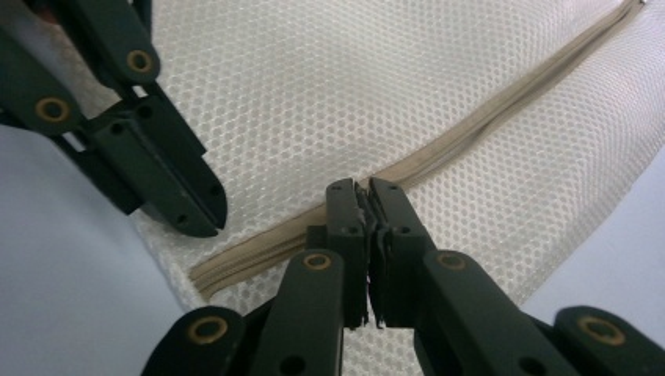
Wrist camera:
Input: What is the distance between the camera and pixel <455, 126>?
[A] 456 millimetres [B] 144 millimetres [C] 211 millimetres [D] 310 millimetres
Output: B
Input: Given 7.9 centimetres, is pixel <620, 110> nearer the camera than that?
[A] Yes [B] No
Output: B
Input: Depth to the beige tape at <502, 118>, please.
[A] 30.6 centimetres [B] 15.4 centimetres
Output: B
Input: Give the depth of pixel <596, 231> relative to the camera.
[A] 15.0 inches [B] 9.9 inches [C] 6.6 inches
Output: C
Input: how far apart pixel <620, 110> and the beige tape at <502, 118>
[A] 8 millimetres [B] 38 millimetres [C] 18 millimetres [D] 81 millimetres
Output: D
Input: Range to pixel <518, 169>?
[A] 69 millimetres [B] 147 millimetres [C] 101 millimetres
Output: B
